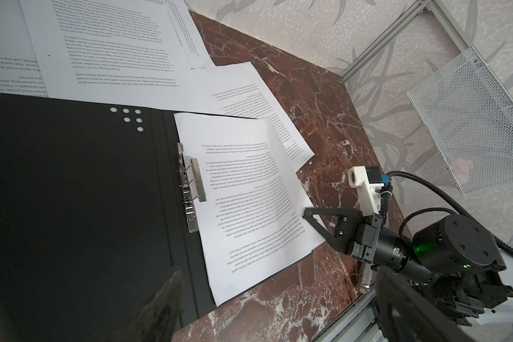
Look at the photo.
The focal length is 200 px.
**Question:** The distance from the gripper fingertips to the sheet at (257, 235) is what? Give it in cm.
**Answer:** 26.6

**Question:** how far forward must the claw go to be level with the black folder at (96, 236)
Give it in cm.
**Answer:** 11.2

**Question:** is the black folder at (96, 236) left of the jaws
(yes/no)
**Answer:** yes

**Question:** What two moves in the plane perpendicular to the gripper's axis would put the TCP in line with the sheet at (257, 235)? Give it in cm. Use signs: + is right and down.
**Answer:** (-3.4, 17.2)

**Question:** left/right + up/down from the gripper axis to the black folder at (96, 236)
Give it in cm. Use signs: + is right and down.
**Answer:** (-21.2, 8.5)

